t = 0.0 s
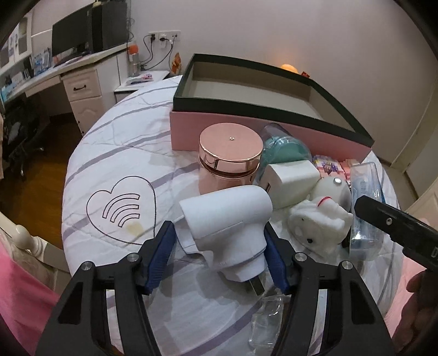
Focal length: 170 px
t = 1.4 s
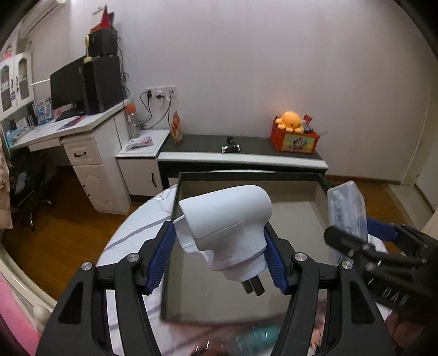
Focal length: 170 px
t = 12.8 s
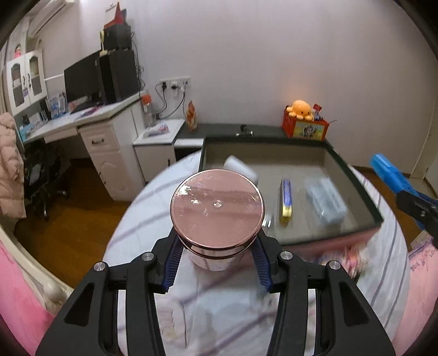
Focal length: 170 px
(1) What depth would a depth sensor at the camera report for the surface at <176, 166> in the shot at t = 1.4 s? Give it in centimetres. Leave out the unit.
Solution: 103.3
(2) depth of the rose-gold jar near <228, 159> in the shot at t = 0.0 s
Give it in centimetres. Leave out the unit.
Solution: 10.1
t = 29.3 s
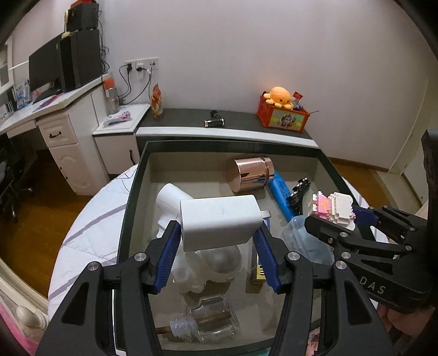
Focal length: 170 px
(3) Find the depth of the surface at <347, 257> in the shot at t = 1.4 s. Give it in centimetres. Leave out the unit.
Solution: 8.8
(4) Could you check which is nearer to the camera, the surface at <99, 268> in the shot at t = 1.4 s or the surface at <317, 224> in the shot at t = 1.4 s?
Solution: surface at <99, 268> in the shot at t = 1.4 s
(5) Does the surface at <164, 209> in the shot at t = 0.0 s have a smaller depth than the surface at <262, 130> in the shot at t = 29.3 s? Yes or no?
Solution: yes
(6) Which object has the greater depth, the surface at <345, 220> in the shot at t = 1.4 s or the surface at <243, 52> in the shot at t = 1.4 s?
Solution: surface at <243, 52> in the shot at t = 1.4 s
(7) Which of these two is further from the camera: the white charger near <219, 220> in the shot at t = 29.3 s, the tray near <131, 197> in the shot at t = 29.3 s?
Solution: tray
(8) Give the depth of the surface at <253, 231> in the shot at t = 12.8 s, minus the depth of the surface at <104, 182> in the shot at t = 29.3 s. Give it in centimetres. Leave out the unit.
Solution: -93.3
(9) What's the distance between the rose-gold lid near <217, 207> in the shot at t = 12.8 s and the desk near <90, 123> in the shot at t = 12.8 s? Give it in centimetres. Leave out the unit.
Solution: 109.1
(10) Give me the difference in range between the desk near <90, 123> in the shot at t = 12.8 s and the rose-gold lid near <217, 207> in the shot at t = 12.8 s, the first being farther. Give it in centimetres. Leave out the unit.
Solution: 69.5
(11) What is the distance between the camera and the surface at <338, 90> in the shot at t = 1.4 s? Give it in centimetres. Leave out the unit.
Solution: 97.6
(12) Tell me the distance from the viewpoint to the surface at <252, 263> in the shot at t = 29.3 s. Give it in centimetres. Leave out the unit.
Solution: 16.1
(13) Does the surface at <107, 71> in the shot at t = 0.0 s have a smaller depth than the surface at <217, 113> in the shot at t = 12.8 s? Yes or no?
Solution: yes
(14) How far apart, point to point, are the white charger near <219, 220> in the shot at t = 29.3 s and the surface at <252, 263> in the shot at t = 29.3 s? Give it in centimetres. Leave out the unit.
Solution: 10.2
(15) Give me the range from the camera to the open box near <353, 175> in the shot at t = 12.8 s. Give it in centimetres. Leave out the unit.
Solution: 23.0
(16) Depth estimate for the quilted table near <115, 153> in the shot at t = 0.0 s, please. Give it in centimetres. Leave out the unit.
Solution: 15.3
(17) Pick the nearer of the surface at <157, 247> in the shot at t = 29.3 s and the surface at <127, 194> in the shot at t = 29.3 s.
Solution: surface at <157, 247> in the shot at t = 29.3 s
